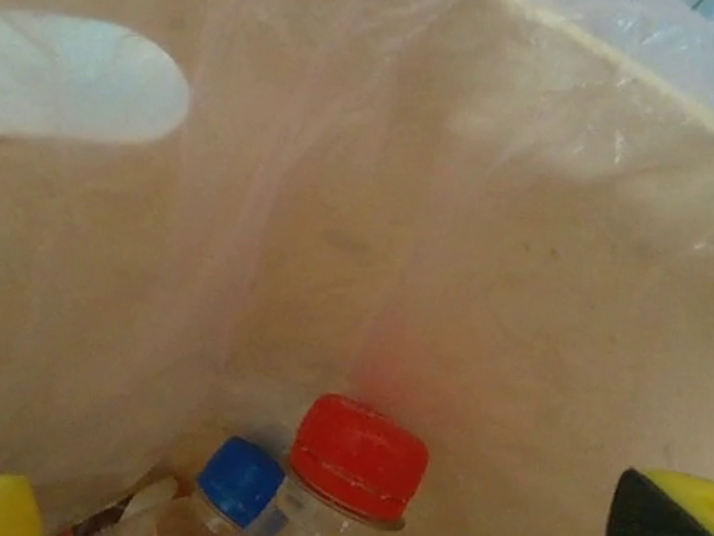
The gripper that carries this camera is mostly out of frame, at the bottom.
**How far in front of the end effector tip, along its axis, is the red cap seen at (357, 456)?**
5.2 cm

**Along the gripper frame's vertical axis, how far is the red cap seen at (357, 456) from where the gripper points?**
down by 3.9 cm

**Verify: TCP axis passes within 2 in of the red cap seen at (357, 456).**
yes

